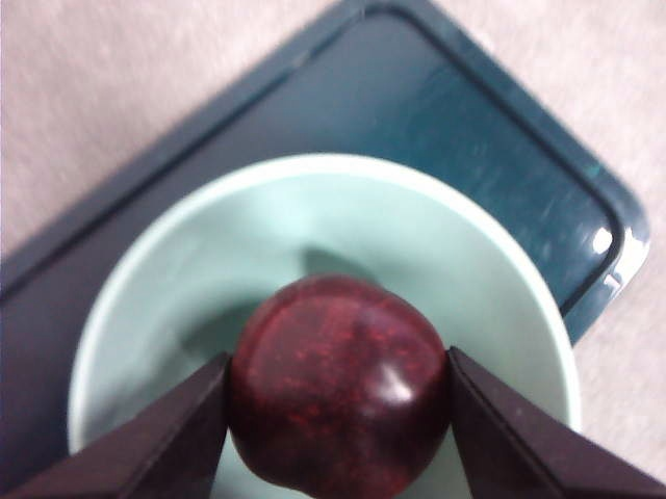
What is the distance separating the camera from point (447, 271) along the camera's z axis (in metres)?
0.146

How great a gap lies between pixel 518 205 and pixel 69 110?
18.2 cm

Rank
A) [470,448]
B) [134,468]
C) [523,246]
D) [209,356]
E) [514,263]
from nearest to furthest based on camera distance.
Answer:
[134,468] → [470,448] → [514,263] → [209,356] → [523,246]

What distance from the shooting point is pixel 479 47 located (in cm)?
20.2

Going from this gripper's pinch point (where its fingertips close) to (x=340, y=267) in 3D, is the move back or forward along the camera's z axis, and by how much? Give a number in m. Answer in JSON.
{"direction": "forward", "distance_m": 0.044}

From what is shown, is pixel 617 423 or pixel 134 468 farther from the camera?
pixel 617 423

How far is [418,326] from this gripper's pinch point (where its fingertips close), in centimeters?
2.4

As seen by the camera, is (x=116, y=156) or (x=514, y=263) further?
(x=116, y=156)

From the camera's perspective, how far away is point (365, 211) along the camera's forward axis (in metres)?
0.142

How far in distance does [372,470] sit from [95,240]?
0.130m

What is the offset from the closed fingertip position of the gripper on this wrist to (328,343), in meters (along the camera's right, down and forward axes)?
(-0.004, -0.009, -0.020)

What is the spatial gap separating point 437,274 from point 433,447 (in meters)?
0.058

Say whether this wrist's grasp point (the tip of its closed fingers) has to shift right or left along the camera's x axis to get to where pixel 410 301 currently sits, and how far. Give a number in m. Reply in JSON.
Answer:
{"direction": "right", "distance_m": 0.023}

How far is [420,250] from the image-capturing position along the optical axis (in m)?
0.147

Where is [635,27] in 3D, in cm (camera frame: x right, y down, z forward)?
(13.9, -10.5, 22.3)

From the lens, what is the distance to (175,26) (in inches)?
7.81

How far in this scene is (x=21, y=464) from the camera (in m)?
0.153

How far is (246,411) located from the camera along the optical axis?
0.104 m

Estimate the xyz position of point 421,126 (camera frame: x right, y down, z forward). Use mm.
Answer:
(33, -51, 195)

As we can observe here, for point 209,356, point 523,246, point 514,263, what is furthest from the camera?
point 523,246

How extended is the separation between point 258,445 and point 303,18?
0.176 meters

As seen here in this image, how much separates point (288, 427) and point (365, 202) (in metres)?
0.067

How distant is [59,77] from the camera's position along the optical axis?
0.188m

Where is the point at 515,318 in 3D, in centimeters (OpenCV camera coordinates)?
(4.9, 1.9, 13.3)

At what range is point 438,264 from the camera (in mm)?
147

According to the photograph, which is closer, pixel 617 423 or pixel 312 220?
pixel 312 220

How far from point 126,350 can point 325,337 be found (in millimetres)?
56
